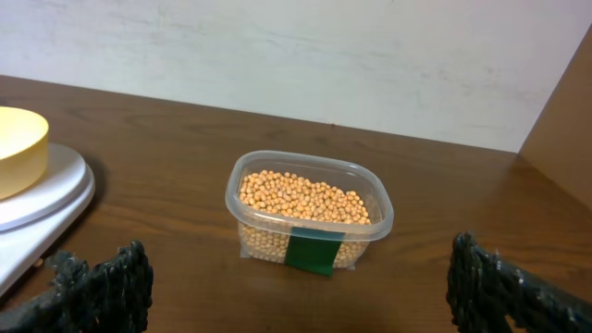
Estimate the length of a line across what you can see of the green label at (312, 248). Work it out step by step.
Real size ≈ 4.6 cm
Edges: (288, 242), (336, 254)
Apparent size = √((336 − 288)² + (254 − 242)²) = 49 px
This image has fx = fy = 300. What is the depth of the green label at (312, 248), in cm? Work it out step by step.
Depth = focal length × real size / apparent size = 300 × 4.6 / 49 = 28.2 cm
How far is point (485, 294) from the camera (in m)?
0.072
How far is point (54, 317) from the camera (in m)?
0.062
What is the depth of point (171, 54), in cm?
54.8
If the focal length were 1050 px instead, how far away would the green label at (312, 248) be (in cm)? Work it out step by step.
Depth = focal length × real size / apparent size = 1050 × 4.6 / 49 = 98.6 cm
